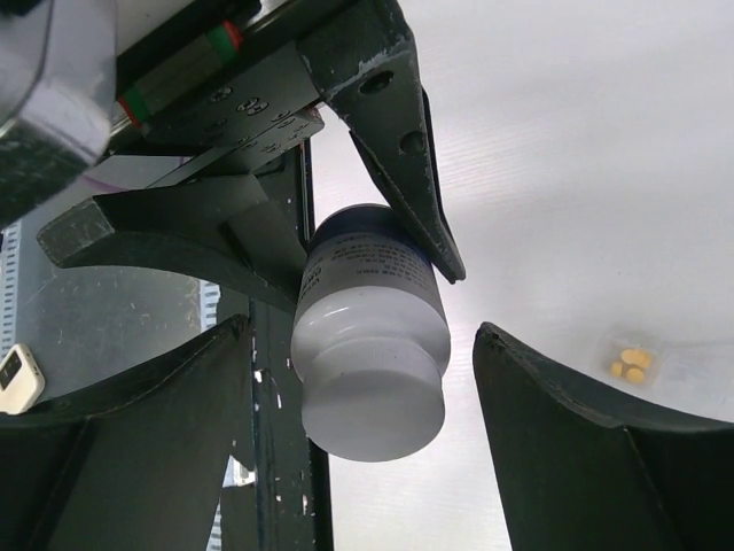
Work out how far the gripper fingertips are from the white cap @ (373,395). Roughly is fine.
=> approx. 0.04 m
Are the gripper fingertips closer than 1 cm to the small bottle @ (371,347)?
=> no
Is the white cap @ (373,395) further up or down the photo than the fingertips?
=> down
